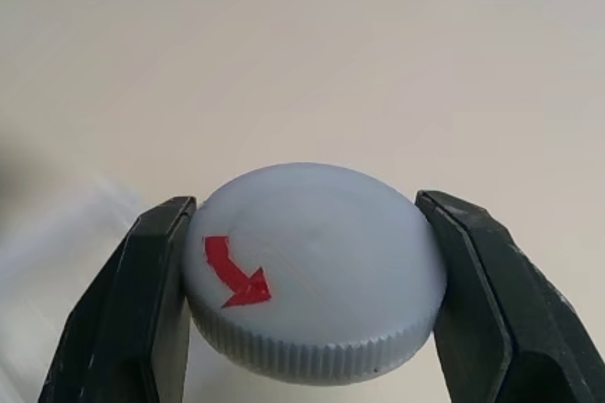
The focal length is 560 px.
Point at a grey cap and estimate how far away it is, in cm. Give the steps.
Position in the image: (313, 268)
Edges: (185, 274), (444, 274)
Apparent size = 444 - 185 = 259 px
Physical size: about 4.9 cm
Distance = focal length * physical size / apparent size = 560 * 4.9 / 259 = 10.6 cm
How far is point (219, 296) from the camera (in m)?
0.100
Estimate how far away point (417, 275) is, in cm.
10.5
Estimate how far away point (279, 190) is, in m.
0.118
